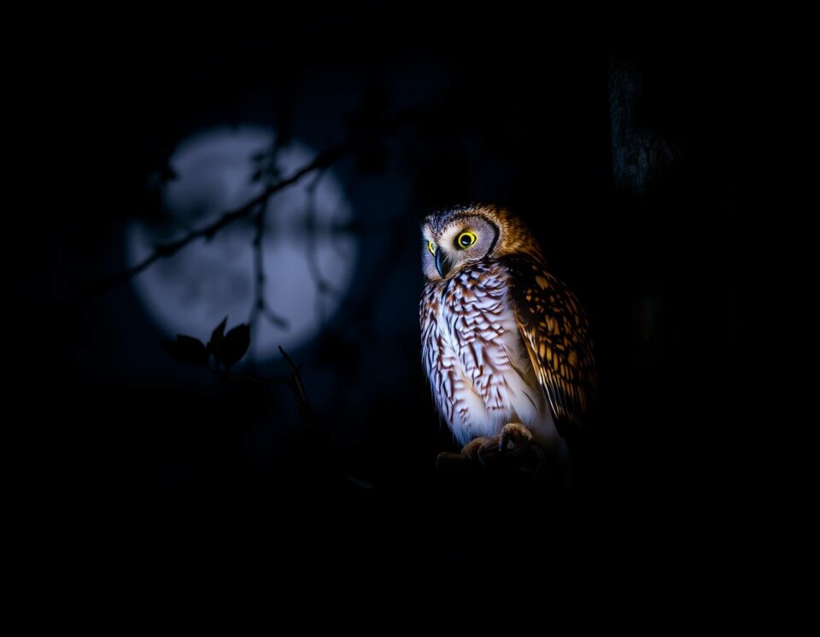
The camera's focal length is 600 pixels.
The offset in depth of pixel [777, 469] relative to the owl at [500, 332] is -0.119 m.
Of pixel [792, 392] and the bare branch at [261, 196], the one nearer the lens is pixel [792, 392].
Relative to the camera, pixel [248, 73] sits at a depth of 0.809 m.
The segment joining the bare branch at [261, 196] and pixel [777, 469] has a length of 0.529 m.
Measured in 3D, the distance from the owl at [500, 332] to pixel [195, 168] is 0.490 m.
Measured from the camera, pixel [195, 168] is 0.800 m away.
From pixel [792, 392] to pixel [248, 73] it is 0.726 m.
